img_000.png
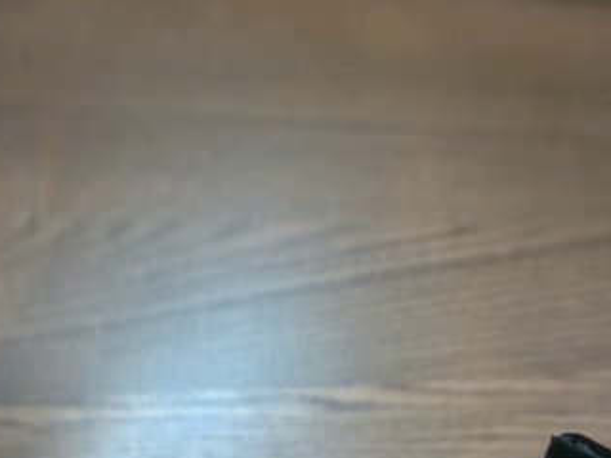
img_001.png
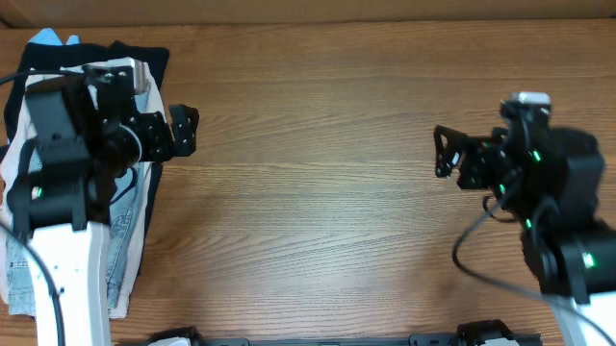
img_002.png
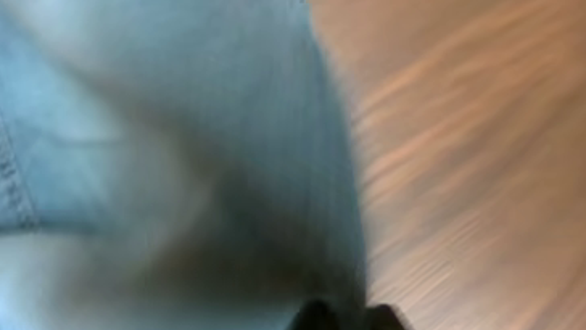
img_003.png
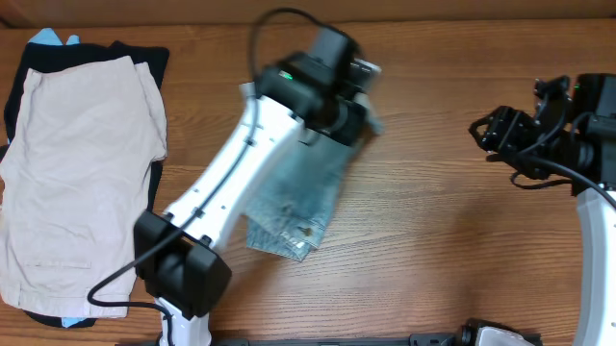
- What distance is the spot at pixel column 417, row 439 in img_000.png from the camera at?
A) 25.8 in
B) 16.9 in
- B
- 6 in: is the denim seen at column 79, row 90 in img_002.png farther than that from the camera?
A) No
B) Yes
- B
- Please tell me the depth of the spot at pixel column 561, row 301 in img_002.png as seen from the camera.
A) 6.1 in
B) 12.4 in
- B
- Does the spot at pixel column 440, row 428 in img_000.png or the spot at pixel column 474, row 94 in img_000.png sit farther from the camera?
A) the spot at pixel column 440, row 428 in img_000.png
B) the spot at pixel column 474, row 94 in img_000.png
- B
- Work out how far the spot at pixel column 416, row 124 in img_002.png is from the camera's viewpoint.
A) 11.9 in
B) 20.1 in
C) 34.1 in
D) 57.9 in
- A
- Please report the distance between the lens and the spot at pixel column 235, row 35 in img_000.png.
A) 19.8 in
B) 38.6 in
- A
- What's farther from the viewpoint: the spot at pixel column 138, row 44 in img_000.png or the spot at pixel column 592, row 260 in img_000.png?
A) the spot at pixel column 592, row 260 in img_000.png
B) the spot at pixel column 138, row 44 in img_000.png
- A
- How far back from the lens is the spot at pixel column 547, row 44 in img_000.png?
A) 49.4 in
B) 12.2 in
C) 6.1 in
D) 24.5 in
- D
